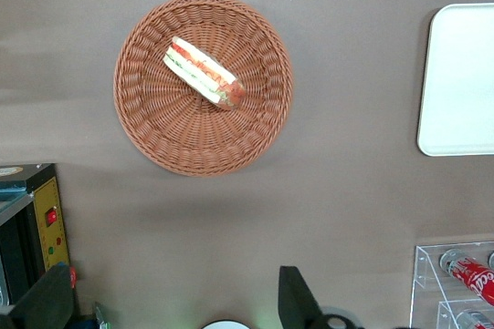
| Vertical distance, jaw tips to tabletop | 0.49 metres |
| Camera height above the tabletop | 0.64 metres |
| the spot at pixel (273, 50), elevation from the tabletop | 0.05 metres |
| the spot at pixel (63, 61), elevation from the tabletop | 0.00 metres |
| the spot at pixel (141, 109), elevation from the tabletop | 0.02 metres |
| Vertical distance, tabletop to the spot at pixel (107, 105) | 0.00 metres |
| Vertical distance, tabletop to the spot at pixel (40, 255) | 0.12 metres |
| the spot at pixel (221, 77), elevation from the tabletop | 0.12 metres |
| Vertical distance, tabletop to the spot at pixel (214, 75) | 0.12 metres |
